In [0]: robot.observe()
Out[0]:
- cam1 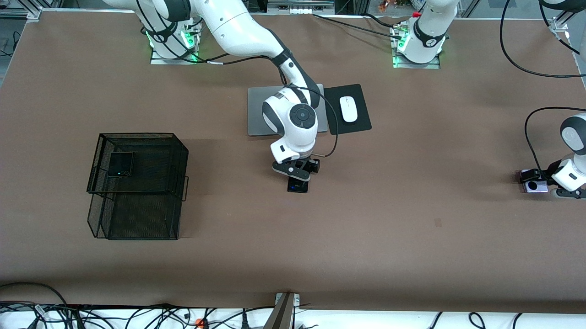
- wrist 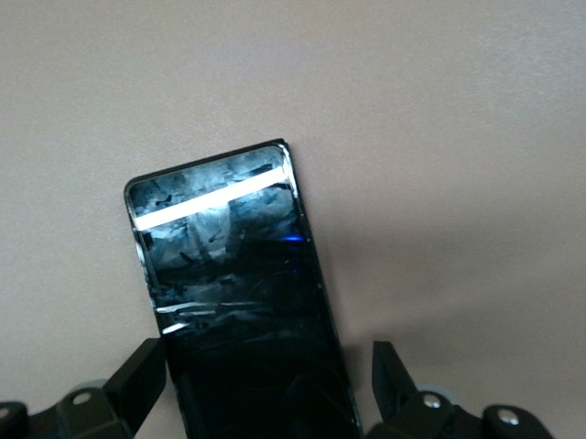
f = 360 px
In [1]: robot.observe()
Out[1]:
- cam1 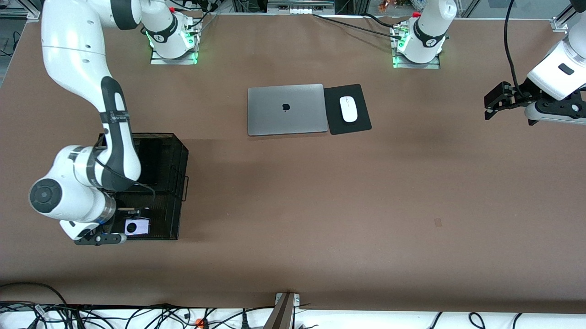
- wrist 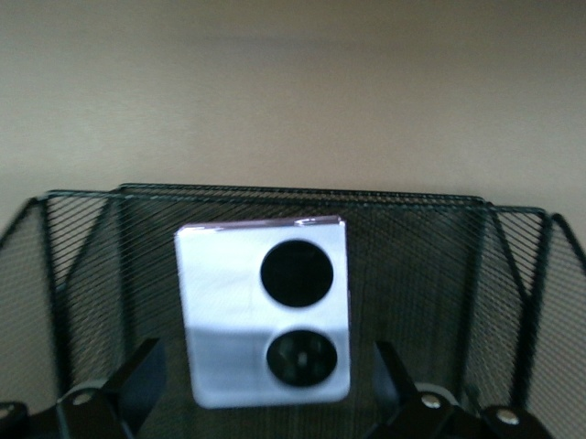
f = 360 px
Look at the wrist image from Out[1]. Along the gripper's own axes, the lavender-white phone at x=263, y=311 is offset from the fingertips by 0.003 m to the left, 0.020 m up and 0.005 m back.
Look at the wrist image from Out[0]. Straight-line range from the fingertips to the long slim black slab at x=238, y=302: 0.034 m.
